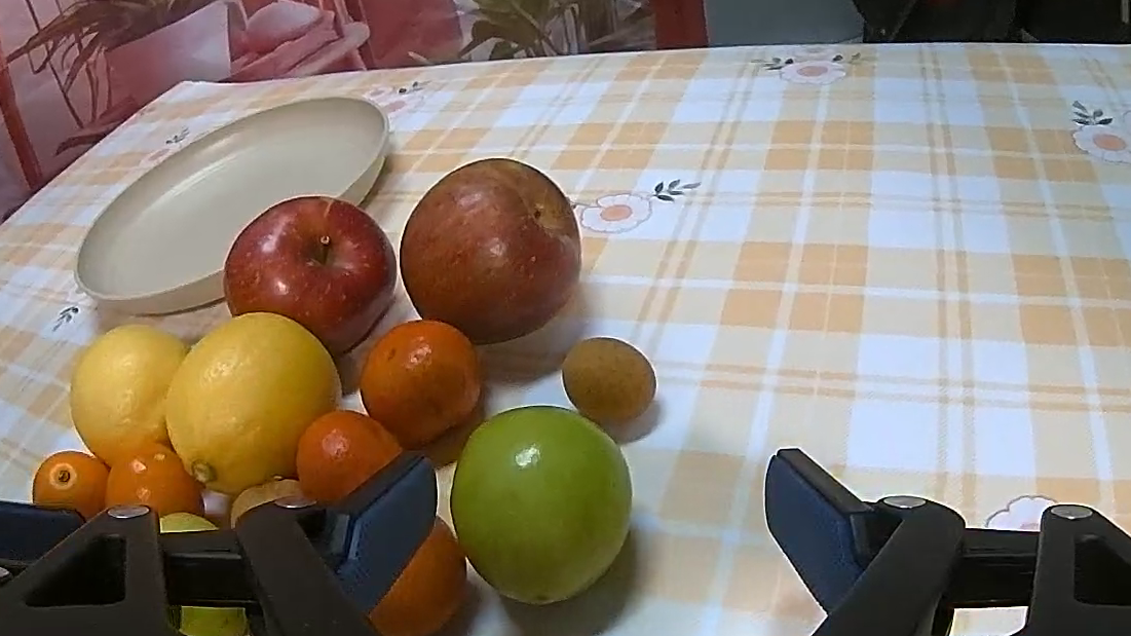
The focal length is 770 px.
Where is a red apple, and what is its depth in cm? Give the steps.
Location: (488, 246)
Edges: (413, 211), (574, 289)
Apparent size = √((574 - 413)² + (289 - 211)²) = 179 px
True size ≈ 6.3 cm
Distance = focal length × true size / apparent size = 770 × 6.3 / 179 = 27.1 cm
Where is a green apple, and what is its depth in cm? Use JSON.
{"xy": [539, 487], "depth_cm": 17.2}
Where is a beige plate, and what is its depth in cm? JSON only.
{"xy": [157, 246], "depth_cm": 39.3}
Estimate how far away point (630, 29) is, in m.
1.040
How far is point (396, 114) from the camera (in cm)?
48.0
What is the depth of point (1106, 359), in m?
0.210
